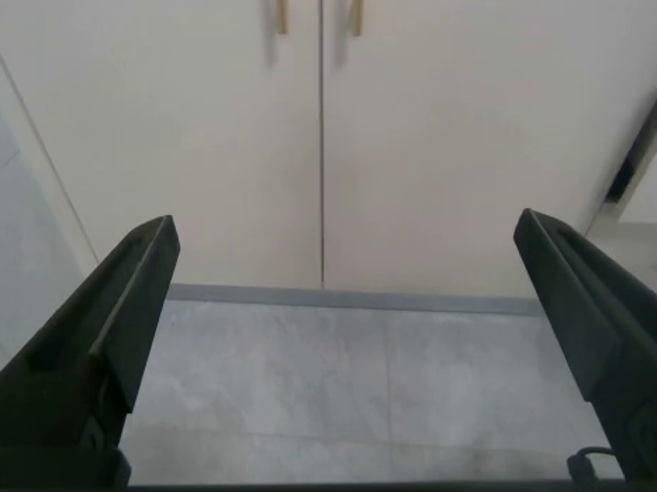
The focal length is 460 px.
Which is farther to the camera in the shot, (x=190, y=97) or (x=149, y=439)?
(x=149, y=439)

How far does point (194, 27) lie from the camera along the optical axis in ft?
1.747

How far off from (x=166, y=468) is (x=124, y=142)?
20.33 inches

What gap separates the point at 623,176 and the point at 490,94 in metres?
0.251

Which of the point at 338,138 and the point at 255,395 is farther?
the point at 255,395

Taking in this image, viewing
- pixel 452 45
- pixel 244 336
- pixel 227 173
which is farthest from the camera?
pixel 244 336

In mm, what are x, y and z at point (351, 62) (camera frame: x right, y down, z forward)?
(26, -224, 559)

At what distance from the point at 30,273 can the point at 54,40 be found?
34.6 centimetres

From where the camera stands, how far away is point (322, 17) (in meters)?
0.524

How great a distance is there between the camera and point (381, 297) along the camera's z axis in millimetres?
932

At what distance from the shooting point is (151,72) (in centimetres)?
57.1

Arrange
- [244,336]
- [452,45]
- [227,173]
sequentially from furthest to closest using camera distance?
[244,336], [227,173], [452,45]

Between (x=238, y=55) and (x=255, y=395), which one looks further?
(x=255, y=395)

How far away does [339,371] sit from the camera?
33.75 inches

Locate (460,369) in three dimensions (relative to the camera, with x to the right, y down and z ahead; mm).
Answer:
(246, 230, 859)

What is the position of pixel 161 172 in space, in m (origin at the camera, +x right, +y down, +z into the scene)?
(-0.252, -0.111, 0.675)

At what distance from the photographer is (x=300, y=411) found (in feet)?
2.626

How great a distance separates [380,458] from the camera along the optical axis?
0.744 meters

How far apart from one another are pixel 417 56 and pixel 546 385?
63.0 centimetres

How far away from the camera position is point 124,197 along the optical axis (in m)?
0.710

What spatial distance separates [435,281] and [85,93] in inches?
24.80

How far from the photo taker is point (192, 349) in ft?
2.903

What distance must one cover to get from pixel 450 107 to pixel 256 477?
62.6cm
